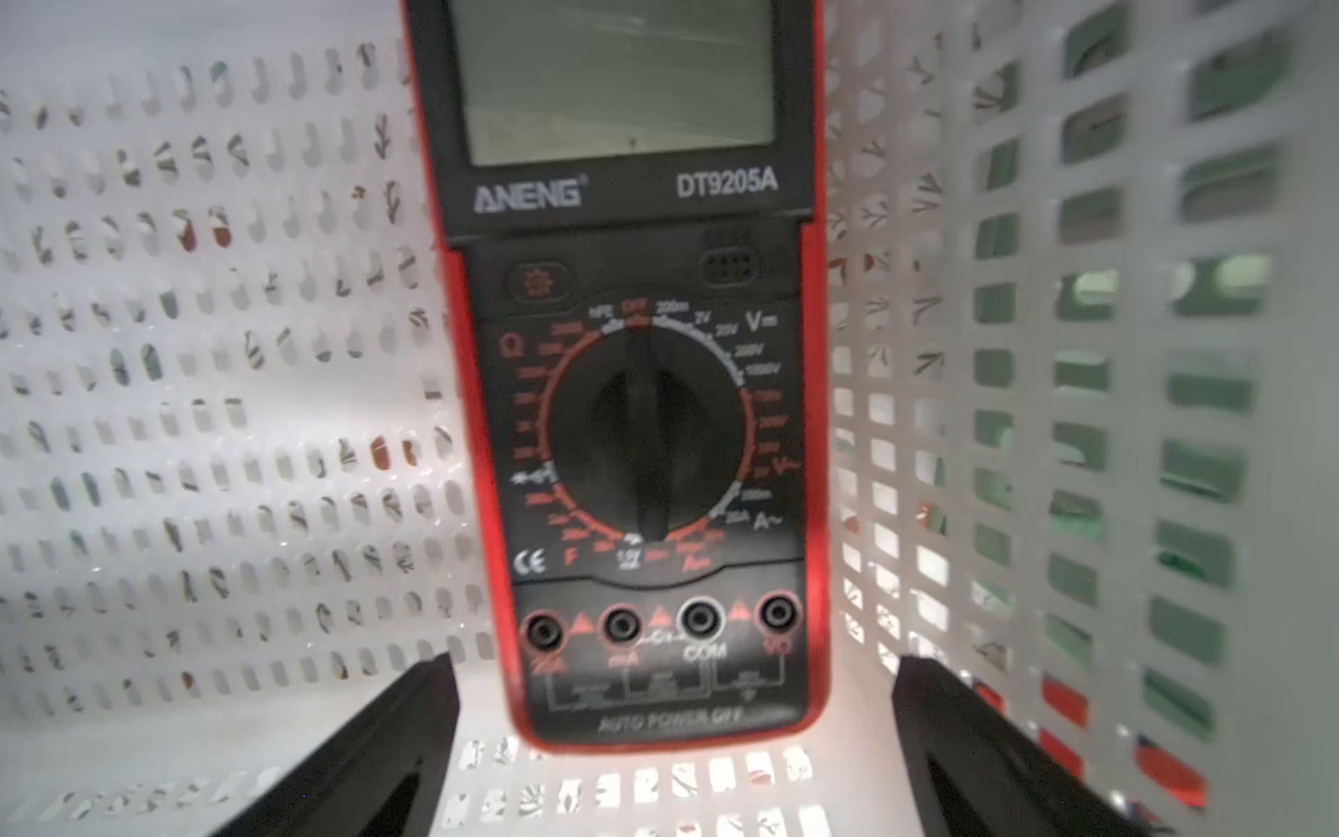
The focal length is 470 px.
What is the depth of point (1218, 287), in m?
0.061
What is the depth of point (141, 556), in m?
0.145
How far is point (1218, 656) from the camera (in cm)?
6.3
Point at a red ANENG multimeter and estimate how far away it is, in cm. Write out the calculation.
Location: (625, 126)
Edges: (459, 376), (825, 370)
Size in pixels = sqrt((825 - 459)^2 + (376 - 370)^2) = 366 px
Actual size ≈ 8.0 cm
Distance from the camera = focal length * actual size / size in pixels = 470 * 8.0 / 366 = 10.3 cm
